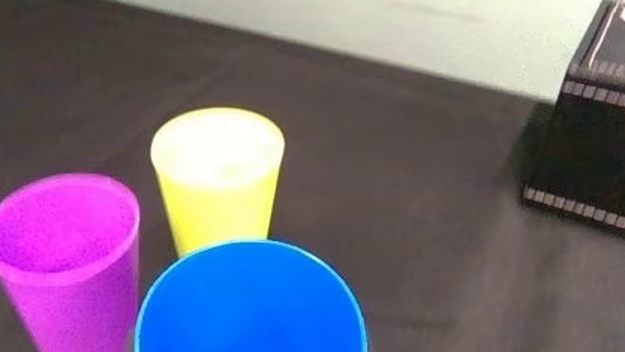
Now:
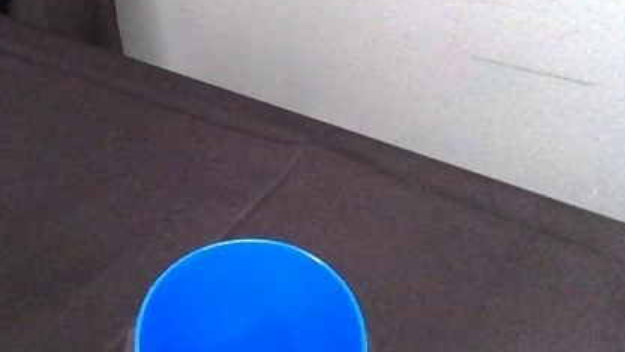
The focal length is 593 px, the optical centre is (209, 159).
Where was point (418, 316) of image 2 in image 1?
[330, 140]
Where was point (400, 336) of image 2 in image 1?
[317, 151]
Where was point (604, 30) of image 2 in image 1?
out of view
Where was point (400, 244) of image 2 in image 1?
[319, 102]
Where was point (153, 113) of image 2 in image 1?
[120, 30]
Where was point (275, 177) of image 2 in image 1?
[222, 67]
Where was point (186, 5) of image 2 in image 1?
out of view
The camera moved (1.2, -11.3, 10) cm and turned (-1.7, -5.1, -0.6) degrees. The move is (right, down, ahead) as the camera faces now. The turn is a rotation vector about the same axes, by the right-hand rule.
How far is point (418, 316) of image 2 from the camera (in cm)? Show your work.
In image 1: (330, 140)
Lens distortion: small
Without the rotation = (330, 140) rotated by (1.7, 5.1, 0.6) degrees = (387, 123)
Disparity in y = 123 - 316 = -193 px
Pixels from centre = 123 - 159 = -36 px
Depth = (focal length × move down - pixels from centre × move ahead) / disparity = (593 × (-11.3) - (-36) × 10) / (-193) = (-6700.9 - (-360)) / (-193) = -6340.9 / (-193) = 32.9 cm
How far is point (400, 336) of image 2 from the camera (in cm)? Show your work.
In image 1: (317, 151)
Lens distortion: small
Without the rotation = (317, 151) rotated by (1.7, 5.1, 0.6) degrees = (373, 134)
Disparity in y = 134 - 336 = -202 px
Pixels from centre = 134 - 159 = -25 px
Depth = (focal length × move down - pixels from centre × move ahead) / disparity = (593 × (-11.3) - (-25) × 10) / (-202) = (-6700.9 - (-250)) / (-202) = -6450.9 / (-202) = 31.9 cm
